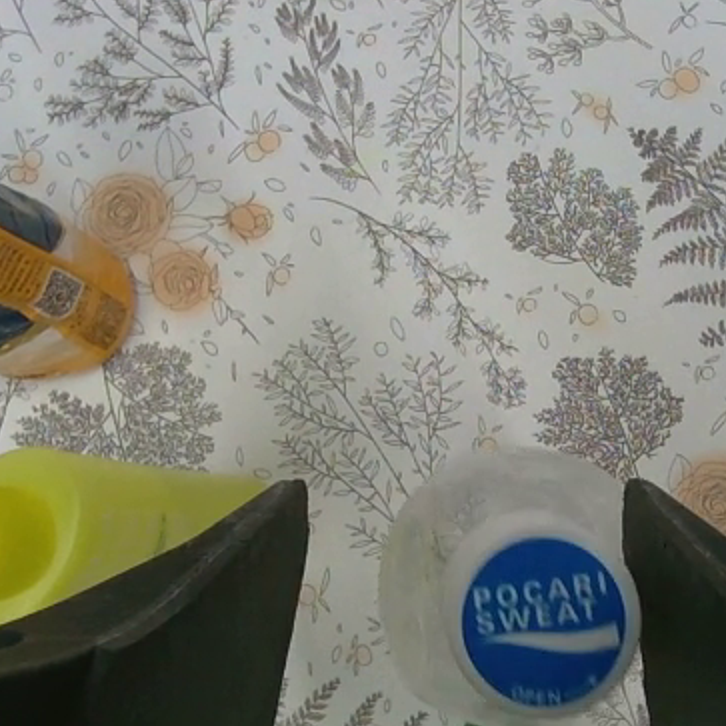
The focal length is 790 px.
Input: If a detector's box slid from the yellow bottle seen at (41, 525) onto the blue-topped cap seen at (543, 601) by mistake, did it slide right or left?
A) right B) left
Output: A
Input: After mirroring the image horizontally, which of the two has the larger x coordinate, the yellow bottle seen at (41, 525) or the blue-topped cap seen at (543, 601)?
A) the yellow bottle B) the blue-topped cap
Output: A
